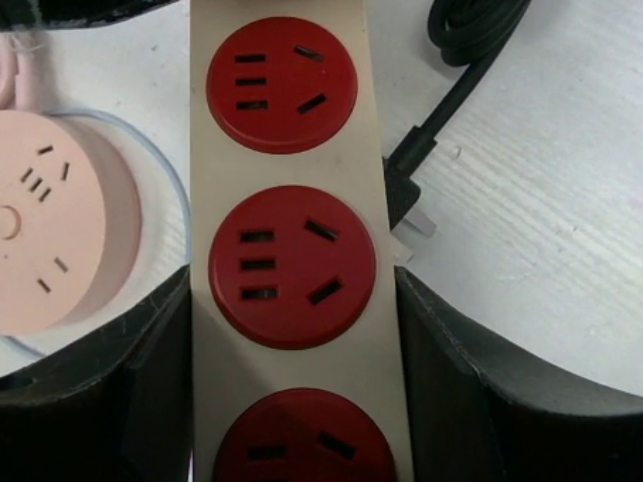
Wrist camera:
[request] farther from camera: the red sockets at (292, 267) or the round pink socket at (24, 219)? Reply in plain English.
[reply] In this photo, of the red sockets at (292, 267) and the round pink socket at (24, 219), the more distant one is the round pink socket.
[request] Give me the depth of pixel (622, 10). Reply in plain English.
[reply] Along the camera's viewing axis, pixel (622, 10) is 0.214 m out.
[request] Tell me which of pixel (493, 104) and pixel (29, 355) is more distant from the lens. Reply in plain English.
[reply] From the camera's viewpoint, the farther of pixel (493, 104) and pixel (29, 355) is pixel (29, 355).
